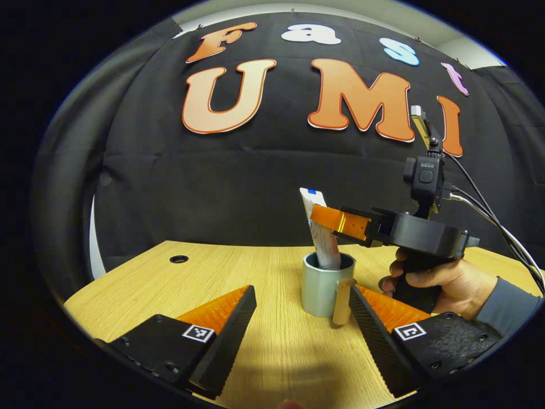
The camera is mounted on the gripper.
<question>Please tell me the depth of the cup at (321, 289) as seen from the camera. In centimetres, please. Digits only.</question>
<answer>22.8</answer>
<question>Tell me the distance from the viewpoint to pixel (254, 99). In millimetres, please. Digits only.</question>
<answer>451</answer>
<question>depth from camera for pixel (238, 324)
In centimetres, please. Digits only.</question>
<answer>9.5</answer>
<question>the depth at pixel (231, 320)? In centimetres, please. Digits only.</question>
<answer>8.8</answer>
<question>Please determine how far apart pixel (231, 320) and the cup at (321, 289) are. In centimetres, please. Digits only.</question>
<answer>17.9</answer>
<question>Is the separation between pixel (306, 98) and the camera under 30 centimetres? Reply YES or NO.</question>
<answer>NO</answer>
